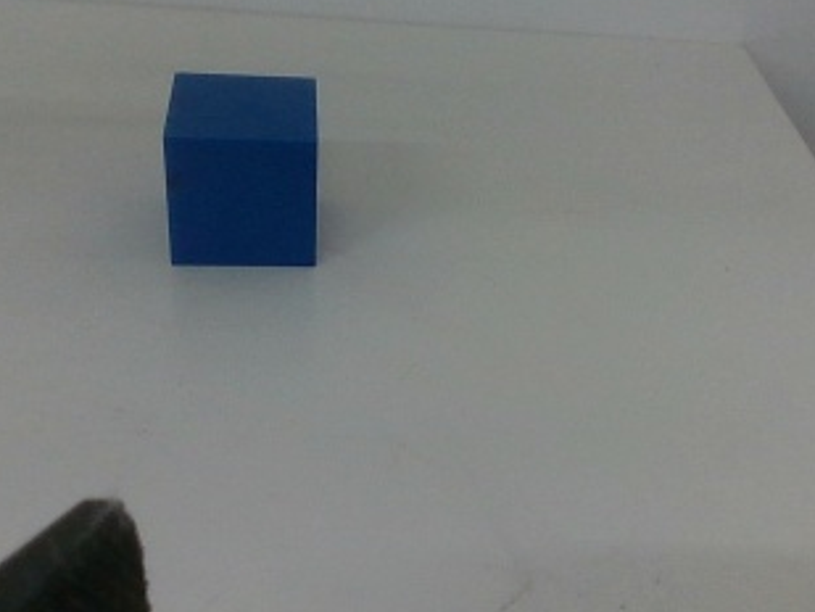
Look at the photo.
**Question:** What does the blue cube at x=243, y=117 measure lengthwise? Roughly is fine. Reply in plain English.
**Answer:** Taking its longest dimension, the blue cube at x=243, y=117 measures about 7 centimeters.

